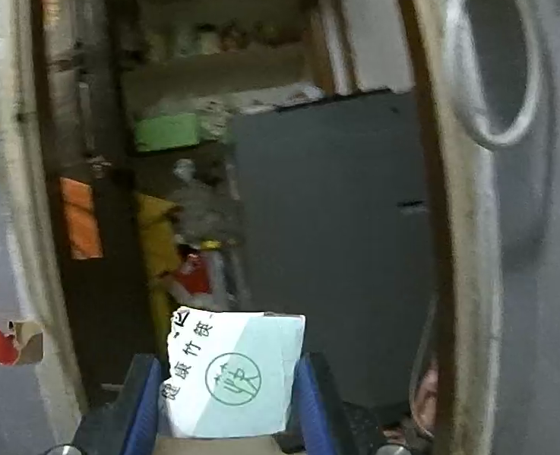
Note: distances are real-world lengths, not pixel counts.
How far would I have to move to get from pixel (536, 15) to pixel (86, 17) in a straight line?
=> About 136.5 cm
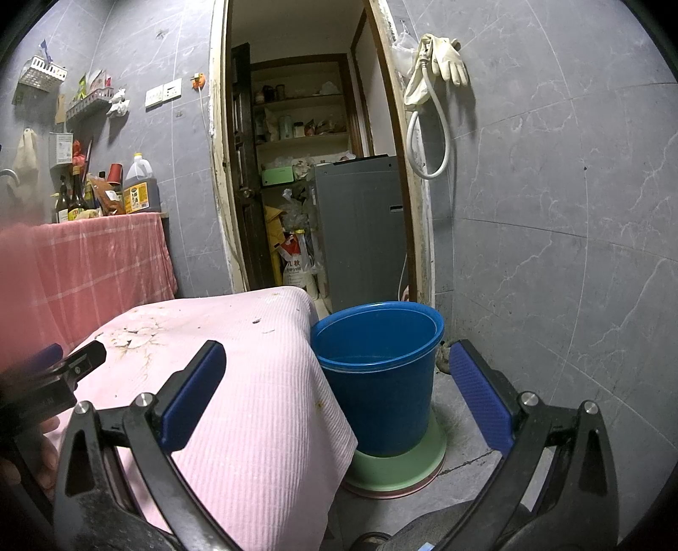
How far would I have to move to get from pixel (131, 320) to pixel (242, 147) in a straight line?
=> About 144.6 cm
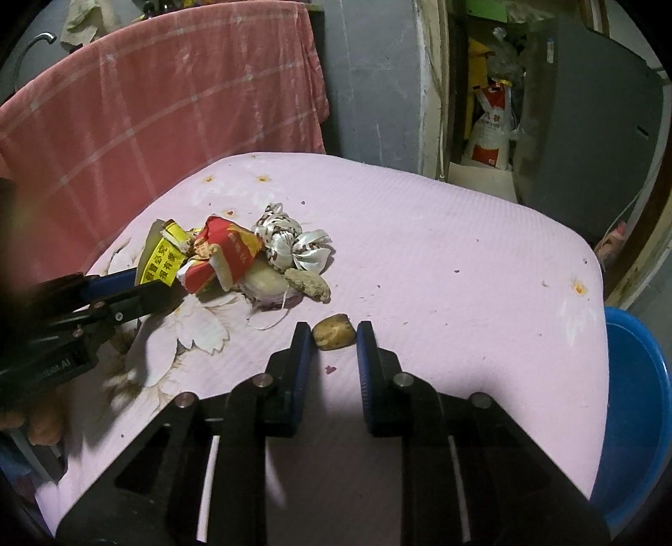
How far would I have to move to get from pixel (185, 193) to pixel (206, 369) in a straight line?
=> About 21.4 cm
